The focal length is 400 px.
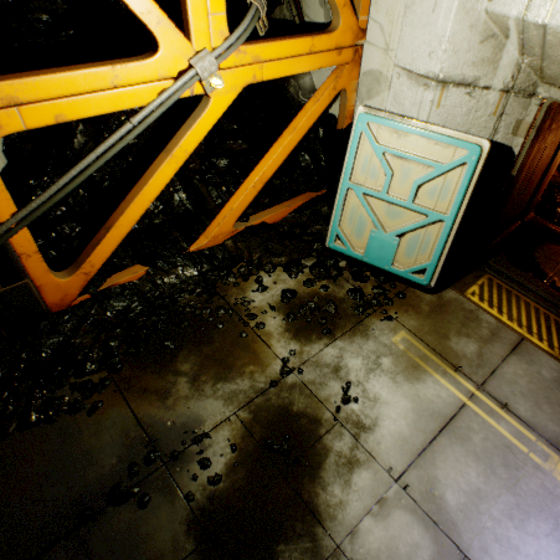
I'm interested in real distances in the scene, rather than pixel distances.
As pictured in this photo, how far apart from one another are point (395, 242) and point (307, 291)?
52.4 inches

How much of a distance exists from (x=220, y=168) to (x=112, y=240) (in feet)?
7.22

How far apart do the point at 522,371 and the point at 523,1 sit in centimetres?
385

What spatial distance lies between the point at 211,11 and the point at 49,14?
2062mm

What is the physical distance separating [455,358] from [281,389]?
209 centimetres

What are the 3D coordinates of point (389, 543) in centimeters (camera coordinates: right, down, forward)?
(92, 219, 332)

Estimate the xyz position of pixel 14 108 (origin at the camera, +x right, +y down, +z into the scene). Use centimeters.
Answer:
(-212, -139, 341)

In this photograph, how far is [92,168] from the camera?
3.97 m

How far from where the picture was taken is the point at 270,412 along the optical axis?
4139 mm

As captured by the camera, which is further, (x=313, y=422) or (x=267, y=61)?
(x=267, y=61)

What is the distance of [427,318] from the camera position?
16.4 feet

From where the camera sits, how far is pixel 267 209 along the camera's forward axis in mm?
6185

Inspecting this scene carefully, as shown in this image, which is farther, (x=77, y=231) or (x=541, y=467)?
(x=77, y=231)

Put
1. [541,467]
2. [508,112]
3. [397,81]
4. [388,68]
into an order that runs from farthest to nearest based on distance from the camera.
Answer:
[388,68] → [397,81] → [508,112] → [541,467]

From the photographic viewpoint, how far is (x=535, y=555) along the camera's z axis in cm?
321

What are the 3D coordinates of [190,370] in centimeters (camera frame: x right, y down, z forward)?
(-94, 97, 449)

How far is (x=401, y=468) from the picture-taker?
3.73 meters

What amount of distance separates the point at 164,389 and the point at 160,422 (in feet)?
1.19

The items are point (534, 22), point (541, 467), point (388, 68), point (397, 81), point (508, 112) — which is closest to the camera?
point (534, 22)

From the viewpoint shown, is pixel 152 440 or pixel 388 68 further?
pixel 388 68

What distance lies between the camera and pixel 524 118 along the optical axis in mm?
4212

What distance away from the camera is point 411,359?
4.56 meters

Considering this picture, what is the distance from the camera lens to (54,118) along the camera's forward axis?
362 cm
